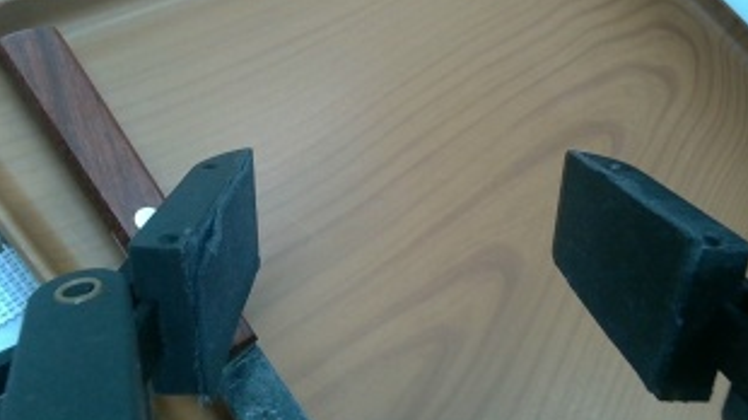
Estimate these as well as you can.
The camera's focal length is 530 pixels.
The physical width of the dark wooden handle at [39, 63] comes out to 15 mm.
